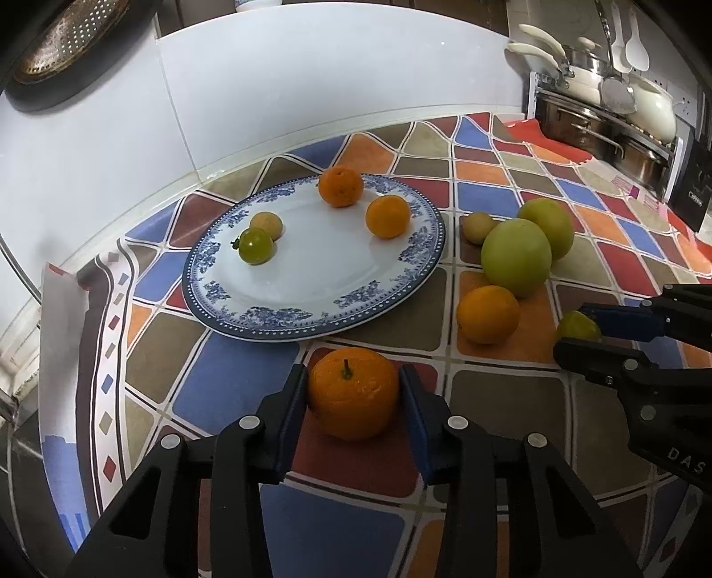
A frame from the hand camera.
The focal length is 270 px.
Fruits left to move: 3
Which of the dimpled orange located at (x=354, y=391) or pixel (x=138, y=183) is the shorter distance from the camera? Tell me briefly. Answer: The dimpled orange located at (x=354, y=391) is the nearer one.
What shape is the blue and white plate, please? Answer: The plate is oval.
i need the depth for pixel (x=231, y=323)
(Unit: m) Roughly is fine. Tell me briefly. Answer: 0.16 m.
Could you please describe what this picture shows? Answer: A black gripper holds an orange fruit above a colourful checked tablecloth, with more fruit on and beside a blue and white plate, and pots on a rack in the background.
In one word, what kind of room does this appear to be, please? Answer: Kitchen
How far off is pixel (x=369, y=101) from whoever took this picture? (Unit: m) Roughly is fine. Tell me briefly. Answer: 0.31 m or so.
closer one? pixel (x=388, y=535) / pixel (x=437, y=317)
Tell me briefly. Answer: Pixel (x=388, y=535) sits closer.
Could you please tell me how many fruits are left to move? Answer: There are 3 fruits left to move.
